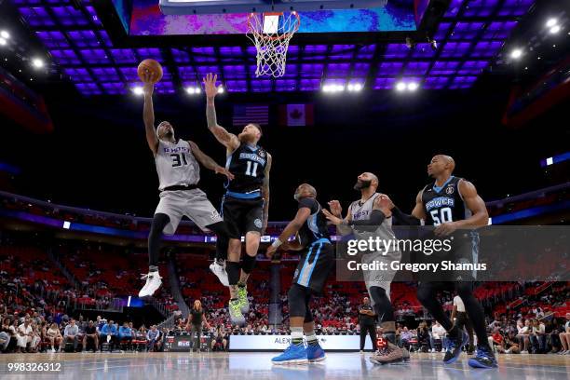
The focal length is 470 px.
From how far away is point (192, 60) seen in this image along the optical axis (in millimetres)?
20828

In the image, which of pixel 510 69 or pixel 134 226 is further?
pixel 134 226

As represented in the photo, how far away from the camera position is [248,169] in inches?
218

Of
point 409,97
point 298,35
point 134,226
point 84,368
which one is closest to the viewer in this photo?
point 84,368

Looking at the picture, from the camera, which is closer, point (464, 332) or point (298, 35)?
point (464, 332)

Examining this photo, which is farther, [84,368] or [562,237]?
[562,237]

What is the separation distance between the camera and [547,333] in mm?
14375

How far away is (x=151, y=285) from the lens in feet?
17.7

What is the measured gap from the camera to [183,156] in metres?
5.62

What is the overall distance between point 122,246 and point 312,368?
108ft

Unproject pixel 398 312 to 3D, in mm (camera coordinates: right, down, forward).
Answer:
(5782, 6258, 24141)

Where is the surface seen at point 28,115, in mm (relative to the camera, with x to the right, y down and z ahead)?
(-13587, -3970, 25016)

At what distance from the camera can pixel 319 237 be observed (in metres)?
5.43

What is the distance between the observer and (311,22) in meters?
13.1

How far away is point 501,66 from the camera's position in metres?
21.5

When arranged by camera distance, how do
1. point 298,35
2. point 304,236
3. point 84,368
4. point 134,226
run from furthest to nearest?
point 134,226
point 298,35
point 304,236
point 84,368

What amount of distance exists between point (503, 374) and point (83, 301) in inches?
918

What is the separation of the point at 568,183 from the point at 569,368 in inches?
884

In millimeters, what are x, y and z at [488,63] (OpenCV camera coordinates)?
(9268, -5748, 21516)

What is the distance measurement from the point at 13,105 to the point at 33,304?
9.95m

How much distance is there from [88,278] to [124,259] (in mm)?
4620

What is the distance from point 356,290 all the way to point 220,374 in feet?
91.1

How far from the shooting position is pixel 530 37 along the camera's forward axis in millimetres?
19750
